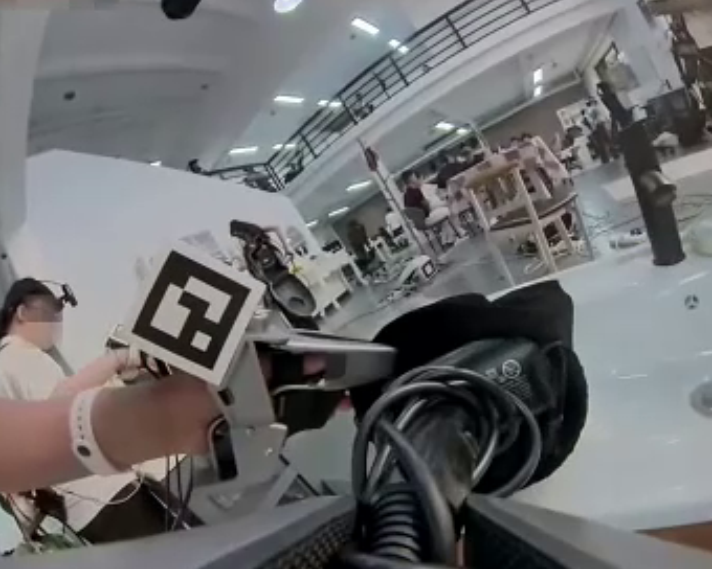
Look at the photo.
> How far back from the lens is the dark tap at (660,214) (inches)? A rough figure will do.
It's about 11 inches away.
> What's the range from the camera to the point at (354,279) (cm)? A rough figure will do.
The camera is 559 centimetres from the point at (354,279).
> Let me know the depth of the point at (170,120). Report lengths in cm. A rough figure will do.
It's 639 centimetres away.
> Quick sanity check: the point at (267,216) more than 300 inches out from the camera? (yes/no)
No
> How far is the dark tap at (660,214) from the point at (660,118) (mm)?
roughly 5290 millimetres
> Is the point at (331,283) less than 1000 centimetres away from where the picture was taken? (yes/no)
Yes
